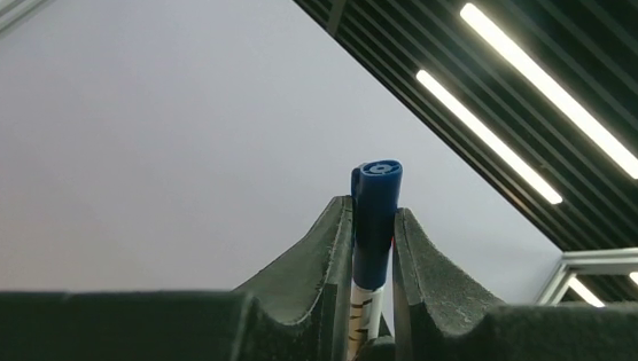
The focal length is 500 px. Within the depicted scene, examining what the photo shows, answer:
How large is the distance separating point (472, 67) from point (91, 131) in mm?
1776

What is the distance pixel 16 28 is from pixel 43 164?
0.780ft

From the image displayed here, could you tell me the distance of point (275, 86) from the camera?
892 mm

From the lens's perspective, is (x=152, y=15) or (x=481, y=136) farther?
(x=481, y=136)

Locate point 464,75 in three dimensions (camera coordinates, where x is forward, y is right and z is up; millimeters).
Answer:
(2283, 695, 504)

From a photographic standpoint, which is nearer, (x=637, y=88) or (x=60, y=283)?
(x=60, y=283)

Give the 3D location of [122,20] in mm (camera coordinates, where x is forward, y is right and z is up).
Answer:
(883, -338, 279)

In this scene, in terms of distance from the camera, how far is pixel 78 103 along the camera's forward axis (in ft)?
2.794

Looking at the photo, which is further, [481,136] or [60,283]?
[481,136]

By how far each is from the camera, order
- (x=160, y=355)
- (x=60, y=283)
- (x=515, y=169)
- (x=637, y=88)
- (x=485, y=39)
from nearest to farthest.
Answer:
(x=160, y=355) < (x=60, y=283) < (x=637, y=88) < (x=485, y=39) < (x=515, y=169)

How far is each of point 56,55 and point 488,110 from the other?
1.960 meters

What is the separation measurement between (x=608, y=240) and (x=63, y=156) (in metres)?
2.459

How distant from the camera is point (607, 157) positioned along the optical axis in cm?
198.0

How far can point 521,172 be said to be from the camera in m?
2.491

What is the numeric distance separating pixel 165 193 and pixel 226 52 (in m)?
0.268

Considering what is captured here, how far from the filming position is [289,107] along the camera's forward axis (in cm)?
88.9

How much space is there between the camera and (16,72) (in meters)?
0.849

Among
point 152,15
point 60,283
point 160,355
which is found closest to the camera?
point 160,355

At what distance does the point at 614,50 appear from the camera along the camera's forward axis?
159.8 cm

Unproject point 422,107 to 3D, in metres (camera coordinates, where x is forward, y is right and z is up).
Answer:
(2.730, 0.588, 0.414)

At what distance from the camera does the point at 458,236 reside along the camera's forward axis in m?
0.883

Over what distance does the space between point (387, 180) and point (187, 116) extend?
0.791 m

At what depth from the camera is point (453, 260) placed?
2.874 feet
